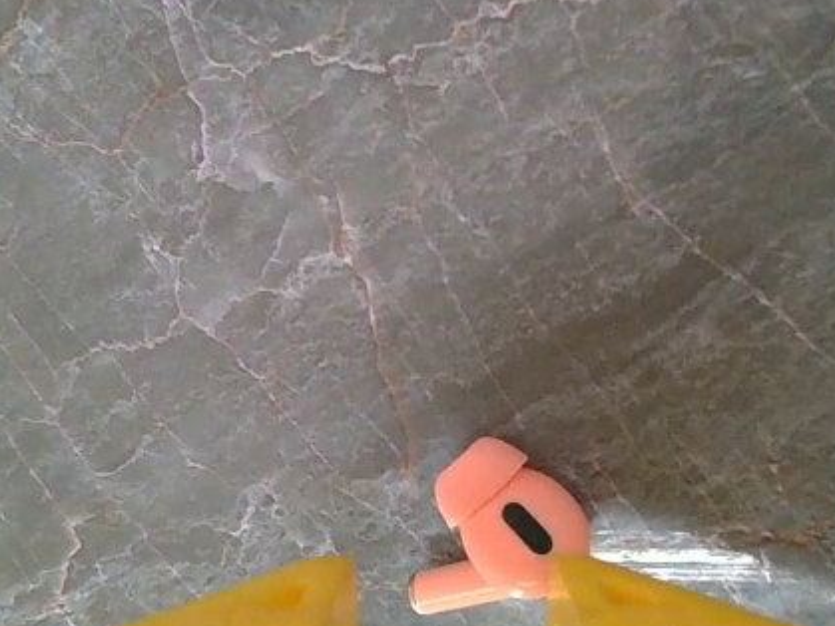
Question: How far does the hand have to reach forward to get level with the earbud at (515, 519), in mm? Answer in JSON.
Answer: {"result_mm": 11}

